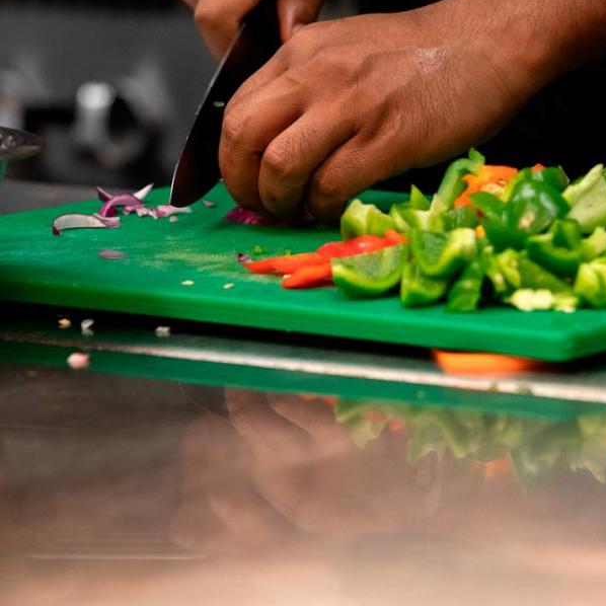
front-most of the spot at (548, 395), the chef's knife at (216, 99) = the spot at (548, 395)
camera range to the chopped red onion piece at (82, 222) = 36.1 inches
depth at the spot at (56, 300) = 30.5 inches
the spot at (7, 436) depth (from camera) = 24.6 inches
viewer distance to the spot at (596, 471) = 23.6 inches
